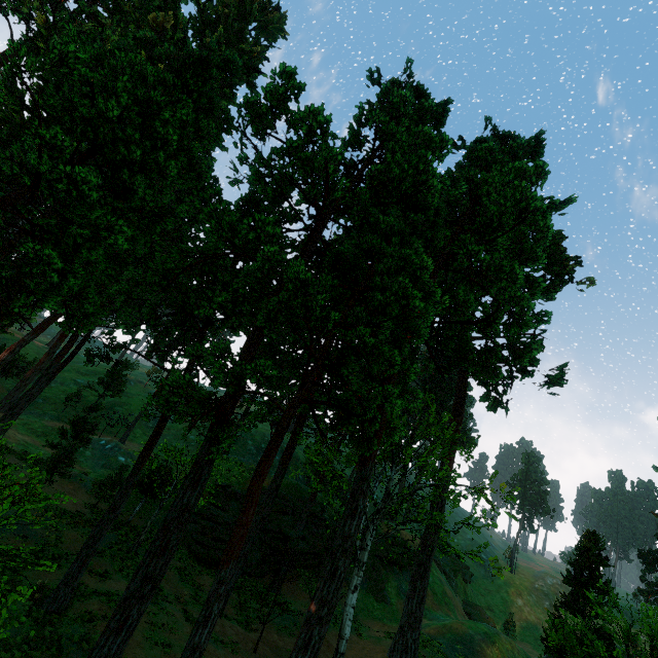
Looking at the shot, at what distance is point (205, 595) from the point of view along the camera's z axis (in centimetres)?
2120

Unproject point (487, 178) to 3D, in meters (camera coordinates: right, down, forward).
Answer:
(12.17, -11.54, 25.20)

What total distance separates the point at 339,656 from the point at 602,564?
73.6ft

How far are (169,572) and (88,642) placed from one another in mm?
9830

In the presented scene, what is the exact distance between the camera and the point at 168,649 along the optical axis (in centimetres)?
1378

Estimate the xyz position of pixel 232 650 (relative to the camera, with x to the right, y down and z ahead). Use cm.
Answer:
(-489, 1633, 1672)

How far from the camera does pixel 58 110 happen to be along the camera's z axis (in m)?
10.1

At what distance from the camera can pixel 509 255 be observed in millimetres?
23922

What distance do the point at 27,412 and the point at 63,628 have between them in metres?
35.8

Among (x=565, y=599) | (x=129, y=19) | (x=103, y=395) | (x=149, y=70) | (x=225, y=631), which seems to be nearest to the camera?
(x=149, y=70)

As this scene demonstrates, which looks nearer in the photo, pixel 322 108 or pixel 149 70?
pixel 149 70

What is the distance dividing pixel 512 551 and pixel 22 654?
8001 cm

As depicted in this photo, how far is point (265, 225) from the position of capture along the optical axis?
1455 centimetres

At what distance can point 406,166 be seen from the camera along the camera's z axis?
1642cm

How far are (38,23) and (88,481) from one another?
41028mm

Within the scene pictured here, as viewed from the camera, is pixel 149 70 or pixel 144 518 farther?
pixel 144 518

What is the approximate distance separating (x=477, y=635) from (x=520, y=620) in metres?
37.3

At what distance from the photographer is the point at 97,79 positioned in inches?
451

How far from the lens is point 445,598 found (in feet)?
124

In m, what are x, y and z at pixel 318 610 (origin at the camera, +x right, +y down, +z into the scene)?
(-0.44, 11.52, 13.48)

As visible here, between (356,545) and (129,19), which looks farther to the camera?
(129,19)

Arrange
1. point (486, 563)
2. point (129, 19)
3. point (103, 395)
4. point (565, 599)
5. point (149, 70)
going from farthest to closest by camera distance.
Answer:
point (486, 563) > point (103, 395) > point (129, 19) > point (565, 599) > point (149, 70)

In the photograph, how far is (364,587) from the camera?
34.0m
